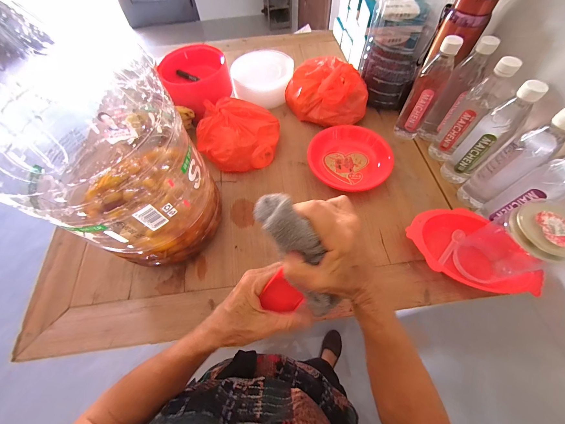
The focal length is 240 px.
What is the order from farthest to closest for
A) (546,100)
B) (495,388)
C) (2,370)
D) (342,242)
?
(2,370)
(495,388)
(546,100)
(342,242)

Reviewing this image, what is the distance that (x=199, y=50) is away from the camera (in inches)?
23.74

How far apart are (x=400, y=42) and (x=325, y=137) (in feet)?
1.265

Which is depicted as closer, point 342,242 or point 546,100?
point 342,242

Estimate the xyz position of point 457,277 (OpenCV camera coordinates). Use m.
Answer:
(0.329, 0.122, 0.446)

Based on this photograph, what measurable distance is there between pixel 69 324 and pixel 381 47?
919 millimetres

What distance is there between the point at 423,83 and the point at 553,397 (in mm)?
679

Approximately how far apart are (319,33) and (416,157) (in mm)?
645

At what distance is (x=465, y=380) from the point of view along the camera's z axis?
686 millimetres

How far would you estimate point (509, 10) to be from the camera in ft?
1.454

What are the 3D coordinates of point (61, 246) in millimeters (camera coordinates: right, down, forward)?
(-492, 78, 531)

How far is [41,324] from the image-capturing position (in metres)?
0.452

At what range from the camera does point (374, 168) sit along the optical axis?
0.559m

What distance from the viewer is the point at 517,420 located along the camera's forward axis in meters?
0.552

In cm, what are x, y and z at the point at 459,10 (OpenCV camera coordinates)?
(33.5, -38.0, 44.9)

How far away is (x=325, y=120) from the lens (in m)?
0.624

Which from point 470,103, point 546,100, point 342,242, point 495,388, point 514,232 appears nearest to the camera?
point 342,242

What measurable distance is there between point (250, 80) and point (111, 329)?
67.5 cm

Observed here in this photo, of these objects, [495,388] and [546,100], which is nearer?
[546,100]

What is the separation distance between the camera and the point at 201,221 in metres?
0.429

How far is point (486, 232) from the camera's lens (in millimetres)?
408

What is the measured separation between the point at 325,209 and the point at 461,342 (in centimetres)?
78.5

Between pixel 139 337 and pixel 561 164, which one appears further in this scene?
pixel 139 337
